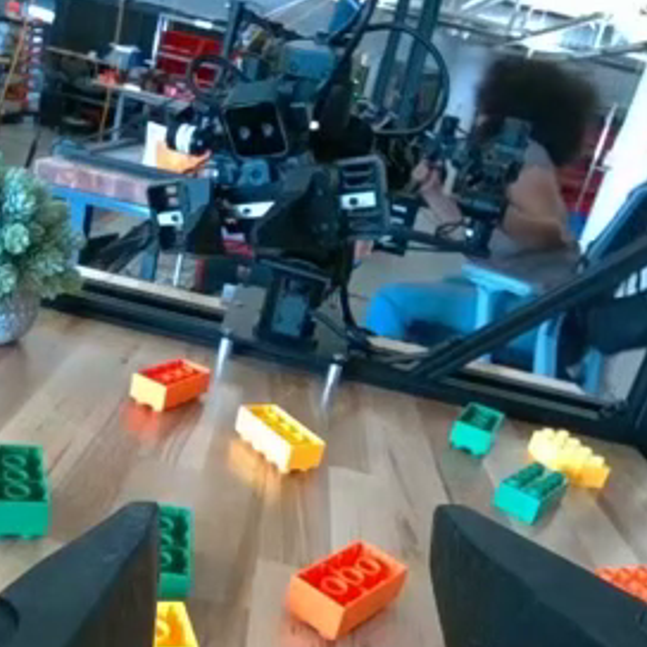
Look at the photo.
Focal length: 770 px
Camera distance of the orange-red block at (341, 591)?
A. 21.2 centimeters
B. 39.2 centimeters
B. 39.2 centimeters
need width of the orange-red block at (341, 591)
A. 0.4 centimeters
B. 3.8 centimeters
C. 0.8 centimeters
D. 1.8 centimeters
B. 3.8 centimeters
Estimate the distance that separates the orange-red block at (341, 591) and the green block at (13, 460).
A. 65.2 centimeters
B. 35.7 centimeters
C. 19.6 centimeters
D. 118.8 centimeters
C. 19.6 centimeters
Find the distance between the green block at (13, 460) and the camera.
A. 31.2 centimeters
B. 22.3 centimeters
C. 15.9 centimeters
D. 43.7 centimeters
D. 43.7 centimeters
